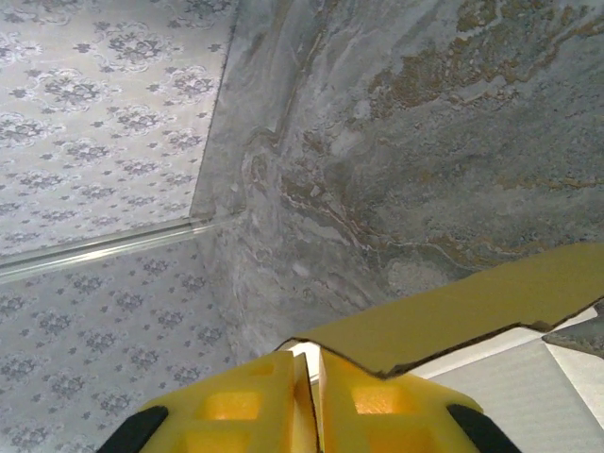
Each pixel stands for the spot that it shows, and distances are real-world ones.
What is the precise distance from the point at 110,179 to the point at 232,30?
0.313 metres

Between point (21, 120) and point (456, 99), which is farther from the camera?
point (21, 120)

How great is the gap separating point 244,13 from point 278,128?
12.0 cm

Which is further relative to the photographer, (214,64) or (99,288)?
(99,288)

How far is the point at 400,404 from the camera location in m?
0.071

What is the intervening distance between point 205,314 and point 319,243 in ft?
1.731

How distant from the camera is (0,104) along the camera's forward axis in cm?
37.2

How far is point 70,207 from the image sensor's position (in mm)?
596

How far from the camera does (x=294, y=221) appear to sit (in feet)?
1.198

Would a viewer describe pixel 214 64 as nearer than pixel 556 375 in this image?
No

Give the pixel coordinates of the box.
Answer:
[453, 311]

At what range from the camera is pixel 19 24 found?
31.0 centimetres

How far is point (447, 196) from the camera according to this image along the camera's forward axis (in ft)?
0.651

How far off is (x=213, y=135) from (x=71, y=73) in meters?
0.195

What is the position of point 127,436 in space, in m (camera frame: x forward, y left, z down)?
(0.056, 0.027, 0.032)

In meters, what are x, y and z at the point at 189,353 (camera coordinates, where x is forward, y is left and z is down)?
(0.741, 0.230, 0.255)

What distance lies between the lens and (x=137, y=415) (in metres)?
0.062

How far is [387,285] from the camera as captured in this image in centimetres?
26.2
